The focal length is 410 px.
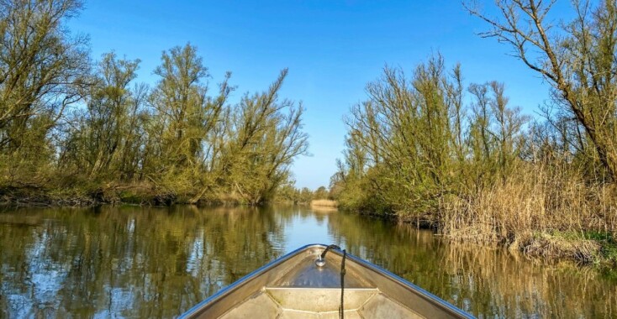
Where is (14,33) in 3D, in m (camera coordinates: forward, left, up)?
(15.39, 11.05, 4.72)

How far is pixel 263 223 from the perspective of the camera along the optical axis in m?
17.8

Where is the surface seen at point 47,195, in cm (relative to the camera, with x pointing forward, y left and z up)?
(1883, 1200, -164)

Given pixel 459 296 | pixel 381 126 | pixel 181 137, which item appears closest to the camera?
pixel 459 296

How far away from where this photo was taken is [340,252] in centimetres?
360

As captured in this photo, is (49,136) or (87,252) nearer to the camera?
(87,252)

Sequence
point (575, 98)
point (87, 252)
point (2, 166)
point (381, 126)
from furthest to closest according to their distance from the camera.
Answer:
point (381, 126) > point (2, 166) > point (575, 98) > point (87, 252)

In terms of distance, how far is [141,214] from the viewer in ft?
61.4

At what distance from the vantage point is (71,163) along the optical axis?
21.3m

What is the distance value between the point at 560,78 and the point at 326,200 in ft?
142

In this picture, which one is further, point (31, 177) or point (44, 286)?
point (31, 177)

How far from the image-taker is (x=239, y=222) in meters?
17.4

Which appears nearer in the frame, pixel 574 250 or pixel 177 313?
pixel 177 313

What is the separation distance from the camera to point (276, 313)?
11.3ft

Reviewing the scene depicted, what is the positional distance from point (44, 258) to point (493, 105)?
2477cm

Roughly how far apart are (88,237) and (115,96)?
1699cm

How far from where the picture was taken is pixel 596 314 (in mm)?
5137

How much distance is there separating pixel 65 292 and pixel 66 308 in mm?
719

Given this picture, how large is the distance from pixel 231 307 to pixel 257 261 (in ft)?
15.6

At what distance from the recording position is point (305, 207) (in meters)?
48.6

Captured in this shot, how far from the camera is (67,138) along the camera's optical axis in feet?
67.1

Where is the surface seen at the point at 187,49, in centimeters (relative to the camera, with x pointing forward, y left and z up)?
(2834, 841, 760)

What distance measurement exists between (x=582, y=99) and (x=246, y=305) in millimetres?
11461
